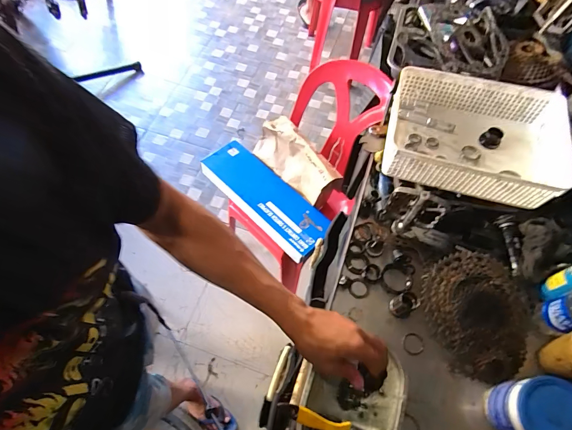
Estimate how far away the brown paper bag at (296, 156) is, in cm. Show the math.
Edges: (263, 123), (337, 189)
Physical size ≈ 33.8 cm
Size in the image = √((337 − 263)² + (189 − 123)²) = 99 px
Focal length ≈ 330 px
Depth = focal length × physical size / size in the image = 330 × 33.8 / 99 = 112.7 cm
